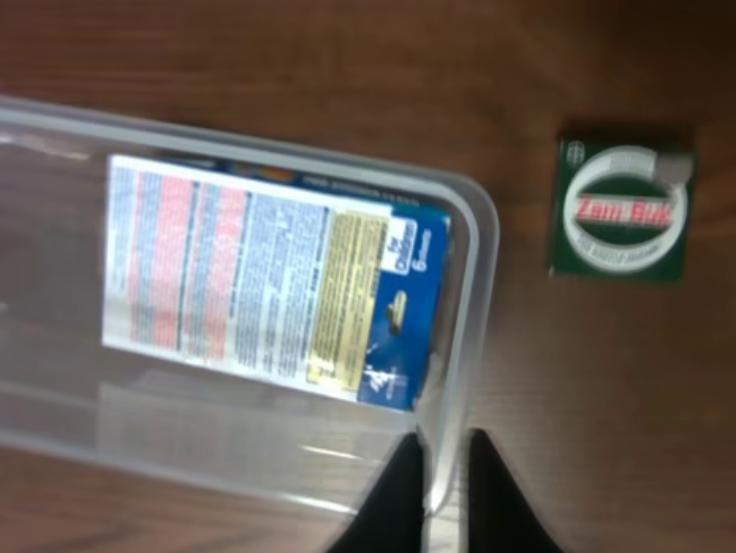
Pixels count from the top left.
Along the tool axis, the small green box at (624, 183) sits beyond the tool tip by 6 in.
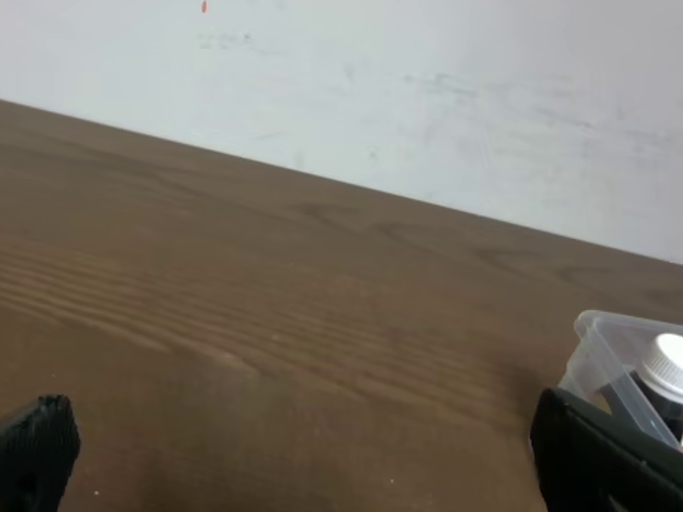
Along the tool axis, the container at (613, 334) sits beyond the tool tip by 6 in.
